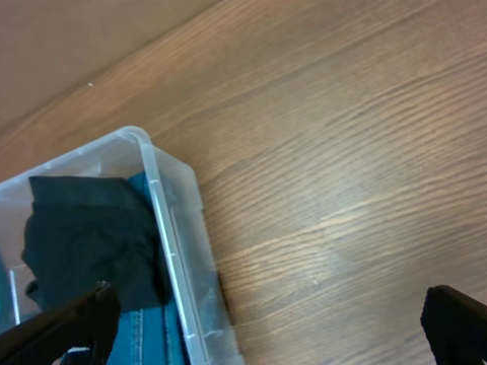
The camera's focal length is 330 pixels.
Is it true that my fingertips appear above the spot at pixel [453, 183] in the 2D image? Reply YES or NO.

NO.

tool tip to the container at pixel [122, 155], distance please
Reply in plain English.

I'd put it at 36.3 cm.

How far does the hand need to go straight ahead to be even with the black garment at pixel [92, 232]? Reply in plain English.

25.5 cm in the pointing direction.

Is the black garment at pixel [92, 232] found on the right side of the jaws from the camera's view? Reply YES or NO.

NO

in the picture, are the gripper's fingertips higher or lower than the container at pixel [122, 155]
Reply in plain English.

The gripper's fingertips are lower in the picture.

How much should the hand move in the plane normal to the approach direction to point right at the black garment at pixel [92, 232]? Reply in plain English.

You'd move 21.4 cm left and 14.7 cm down.

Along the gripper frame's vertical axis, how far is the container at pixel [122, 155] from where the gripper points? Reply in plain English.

You'd move 6.8 cm down.

